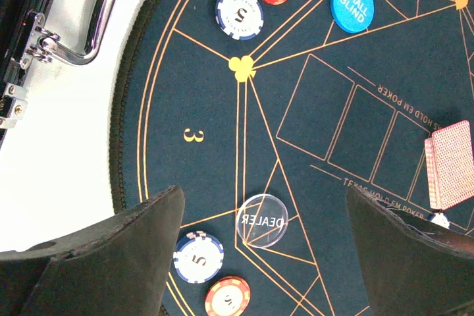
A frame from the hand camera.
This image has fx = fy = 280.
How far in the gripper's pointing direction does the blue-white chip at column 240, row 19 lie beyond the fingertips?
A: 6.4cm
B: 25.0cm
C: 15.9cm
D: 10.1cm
C
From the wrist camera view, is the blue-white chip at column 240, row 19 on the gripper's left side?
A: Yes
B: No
A
